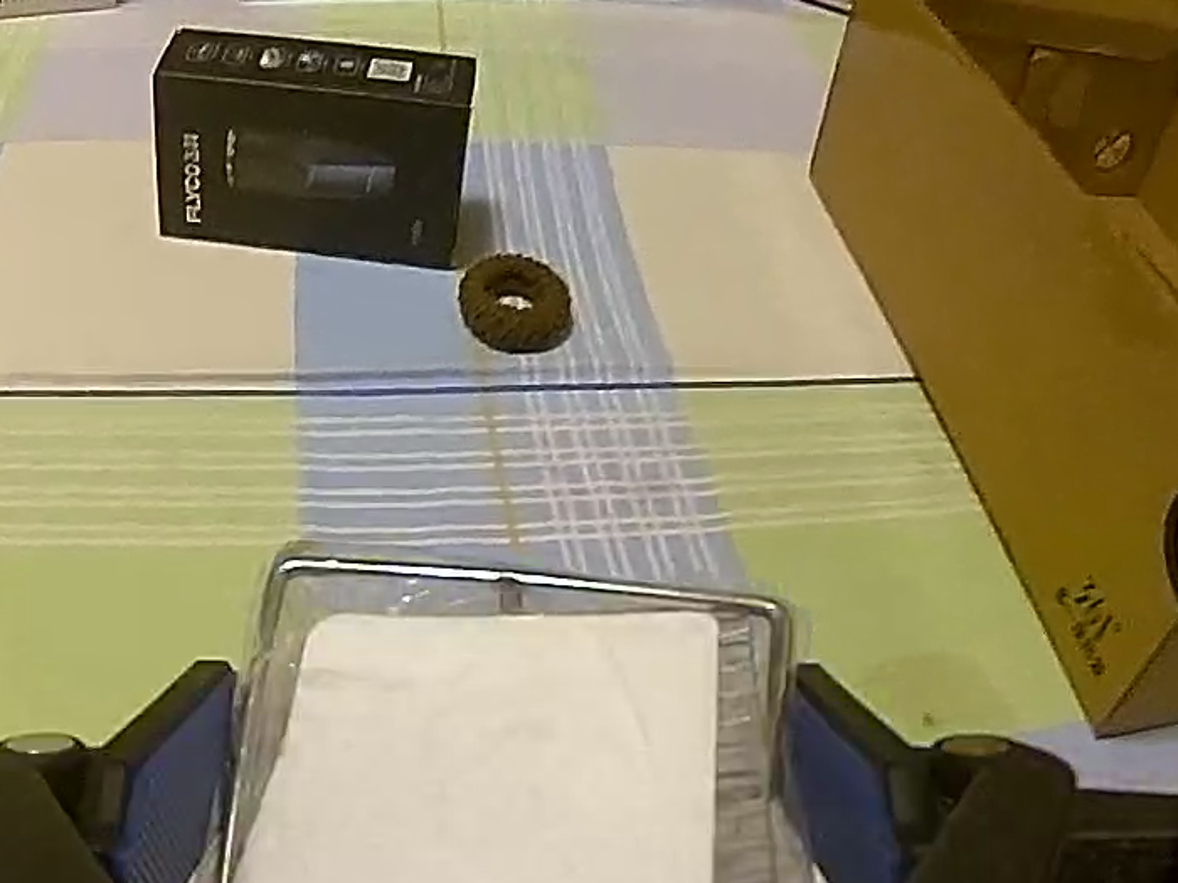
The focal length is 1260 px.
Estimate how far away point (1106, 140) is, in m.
0.63
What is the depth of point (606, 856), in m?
0.13
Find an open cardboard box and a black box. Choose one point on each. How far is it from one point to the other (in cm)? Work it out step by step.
Open cardboard box: at (980, 256), depth ≈ 45.6 cm
Black box: at (307, 155), depth ≈ 49.4 cm
Offset across the image ≈ 26.4 cm
Depth offset = 49.4 − 45.6 = 3.8 cm
Total distance = √(offset across the image² + depth offset²) = √(26.4² + 3.8²) = 26.7 cm
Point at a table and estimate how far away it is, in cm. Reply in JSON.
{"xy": [37, 493], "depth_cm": 40.9}
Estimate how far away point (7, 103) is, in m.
0.59
